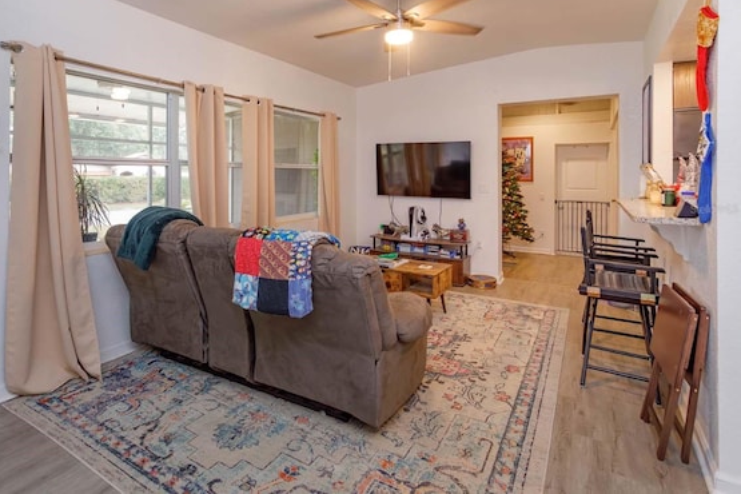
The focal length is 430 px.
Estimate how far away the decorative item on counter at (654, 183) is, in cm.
302.7
